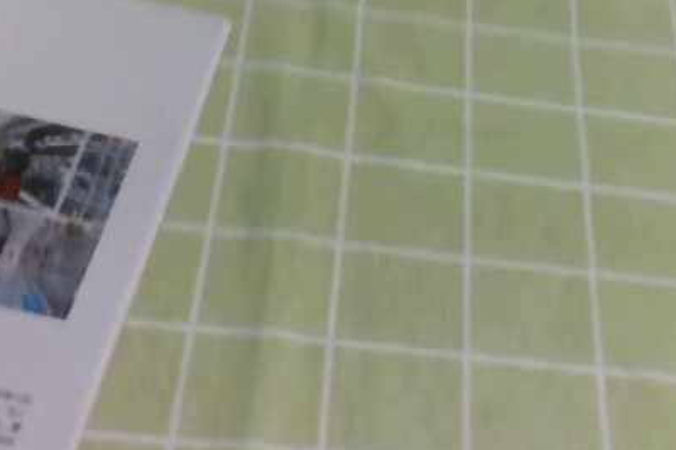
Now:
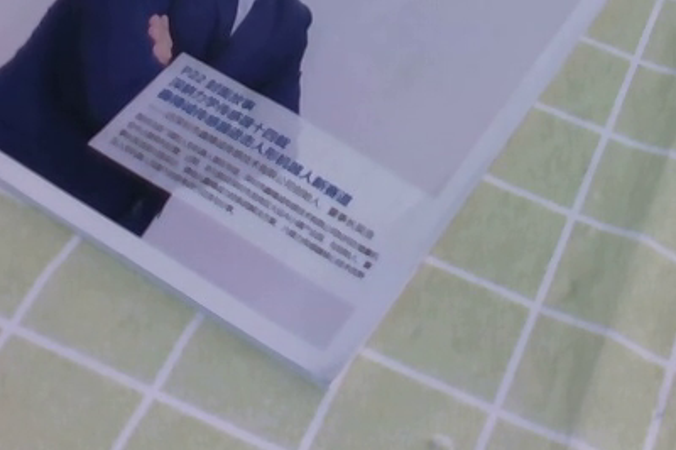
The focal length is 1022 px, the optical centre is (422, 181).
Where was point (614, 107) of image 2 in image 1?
[194, 295]
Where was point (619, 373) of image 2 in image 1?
out of view
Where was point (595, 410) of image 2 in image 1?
out of view
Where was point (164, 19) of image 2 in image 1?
out of view
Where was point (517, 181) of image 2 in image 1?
[99, 426]
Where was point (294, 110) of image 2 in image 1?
out of view
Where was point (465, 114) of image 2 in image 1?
[23, 363]
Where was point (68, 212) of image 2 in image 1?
out of view
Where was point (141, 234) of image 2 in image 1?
out of view
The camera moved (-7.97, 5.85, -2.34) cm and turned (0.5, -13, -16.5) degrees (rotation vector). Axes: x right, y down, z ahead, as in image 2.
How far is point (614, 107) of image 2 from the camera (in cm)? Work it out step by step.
In image 1: (194, 295)
Lens distortion: small
Corrected for the turn = (194, 295) rotated by (-0.5, 13, 16.5) degrees = (403, 266)
Shift in x = 403 - 614 = -211 px
Pixels from centre = 403 - 422 = -19 px
Depth = (focal length * move right - pixels from centre * move ahead) / shift = (1022 * (-7.97) - (-19) * (-2.34)) / (-211) = (-8145.34 - 44.46) / (-211) = -8189.8 / (-211) = 38.8 cm
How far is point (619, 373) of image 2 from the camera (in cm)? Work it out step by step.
In image 1: out of view, so can't triangulate
Depth by eye ~ 33.2 cm
